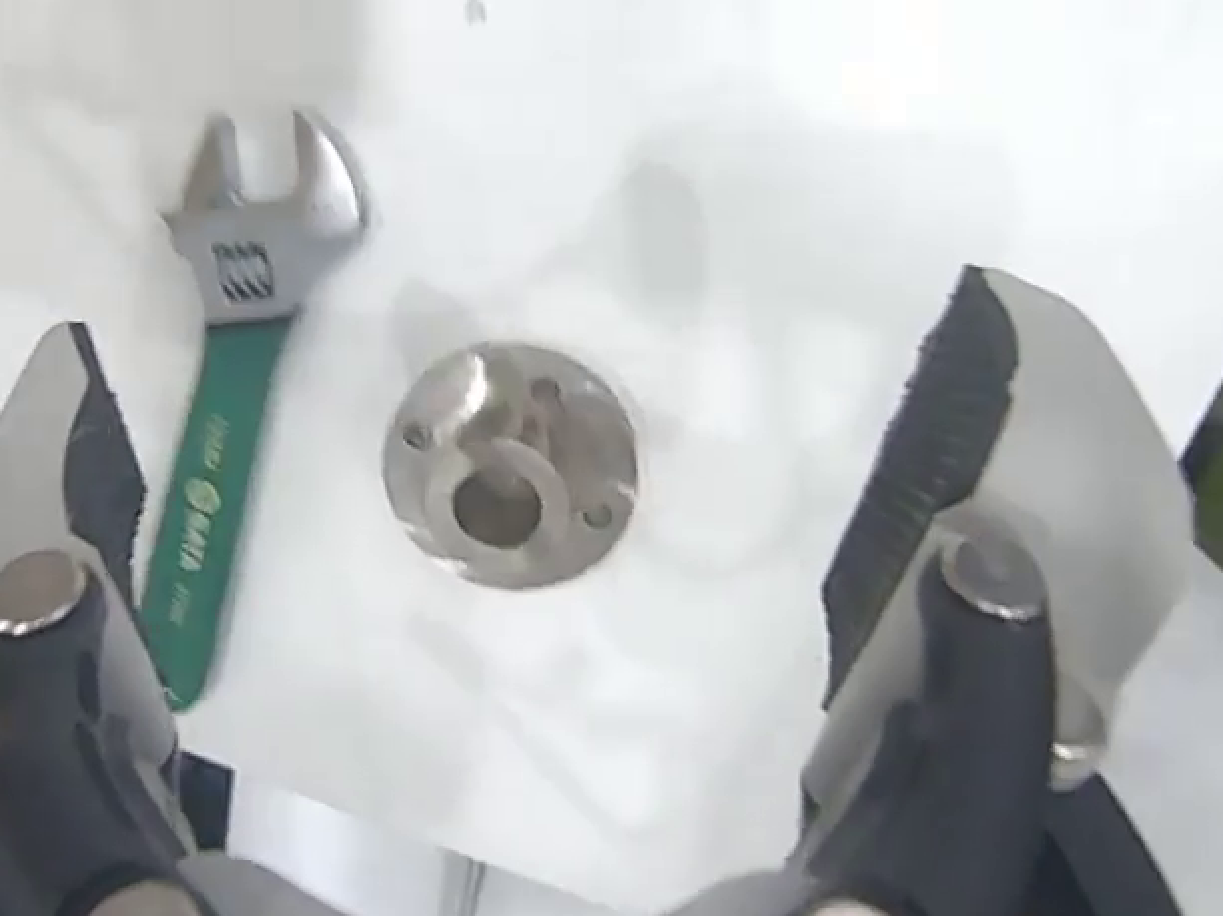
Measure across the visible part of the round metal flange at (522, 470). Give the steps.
True size: about 5.6 cm
Edge pixels: (406, 393), (620, 536)
Apparent size = sqrt((620 - 406)^2 + (536 - 393)^2) = 257 px
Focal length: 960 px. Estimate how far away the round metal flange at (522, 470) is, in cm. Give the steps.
Depth = focal length * true size / apparent size = 960 * 5.6 / 257 = 20.9 cm
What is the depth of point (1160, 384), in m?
0.19
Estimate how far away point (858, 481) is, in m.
0.20
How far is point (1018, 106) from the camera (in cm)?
17.8
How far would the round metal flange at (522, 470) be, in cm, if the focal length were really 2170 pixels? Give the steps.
Depth = focal length * true size / apparent size = 2170 * 5.6 / 257 = 47.3 cm
